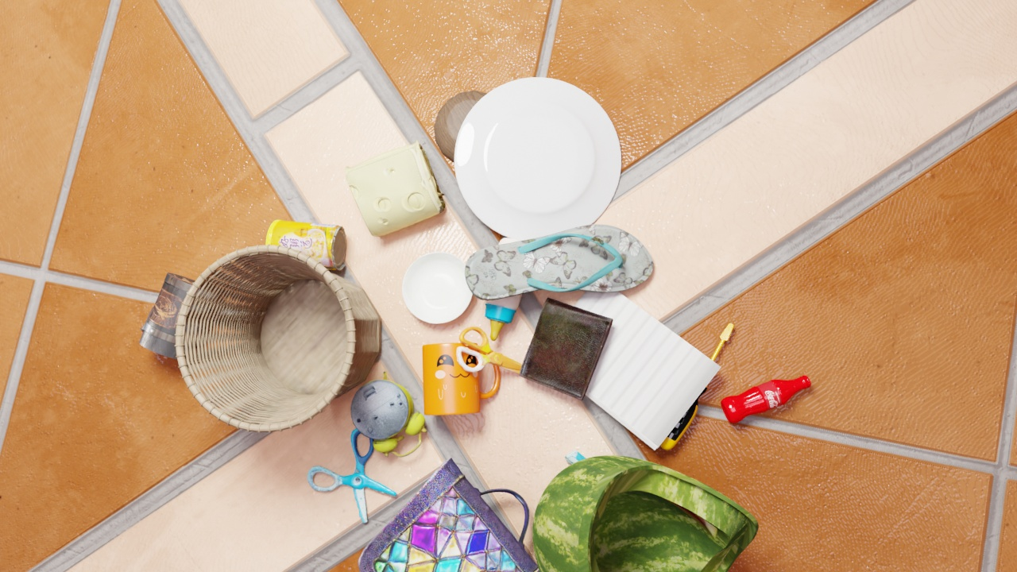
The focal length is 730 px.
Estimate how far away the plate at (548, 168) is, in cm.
104.9
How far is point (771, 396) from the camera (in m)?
0.967
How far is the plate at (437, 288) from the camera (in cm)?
105.6
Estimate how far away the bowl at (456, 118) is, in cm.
107.8
